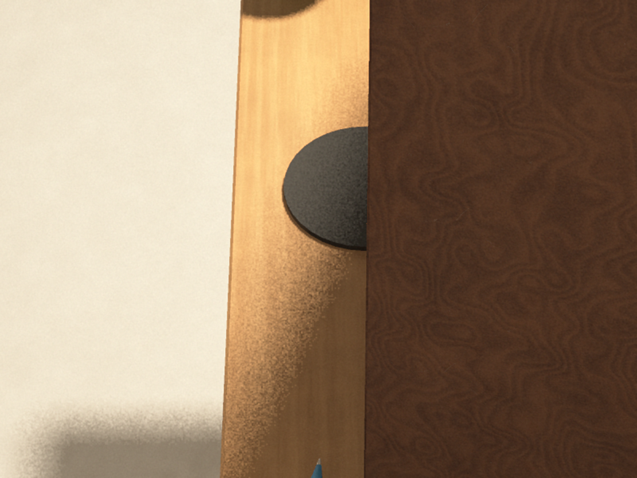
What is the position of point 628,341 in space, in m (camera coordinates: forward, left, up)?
(0.629, -0.129, -0.043)

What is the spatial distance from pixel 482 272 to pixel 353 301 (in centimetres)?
25.6

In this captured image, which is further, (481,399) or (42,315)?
(42,315)

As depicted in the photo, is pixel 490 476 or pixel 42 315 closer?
pixel 490 476

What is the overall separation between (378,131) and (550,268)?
0.092 meters

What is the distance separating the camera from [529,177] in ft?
1.898

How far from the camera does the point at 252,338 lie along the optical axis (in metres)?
0.865

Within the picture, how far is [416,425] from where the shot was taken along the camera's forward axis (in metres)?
0.733

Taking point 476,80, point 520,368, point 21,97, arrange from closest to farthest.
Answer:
point 476,80 < point 520,368 < point 21,97

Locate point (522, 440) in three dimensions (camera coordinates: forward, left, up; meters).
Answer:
(0.710, -0.096, -0.095)

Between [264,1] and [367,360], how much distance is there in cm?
41.7

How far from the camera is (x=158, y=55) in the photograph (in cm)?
197.3

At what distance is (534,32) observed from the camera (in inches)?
20.66

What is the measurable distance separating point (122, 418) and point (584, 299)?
1049 mm

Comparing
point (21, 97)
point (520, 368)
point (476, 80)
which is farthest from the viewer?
point (21, 97)

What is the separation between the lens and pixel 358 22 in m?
1.039

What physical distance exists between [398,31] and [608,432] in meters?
0.233

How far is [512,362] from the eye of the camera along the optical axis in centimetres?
66.8

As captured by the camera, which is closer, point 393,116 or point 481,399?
point 393,116

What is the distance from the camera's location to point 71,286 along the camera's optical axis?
1724 millimetres

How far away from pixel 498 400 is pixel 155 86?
4.277 feet

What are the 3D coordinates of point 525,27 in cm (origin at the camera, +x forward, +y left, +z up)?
(52.5, -7.2, 7.3)

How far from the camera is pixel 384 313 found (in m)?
0.676
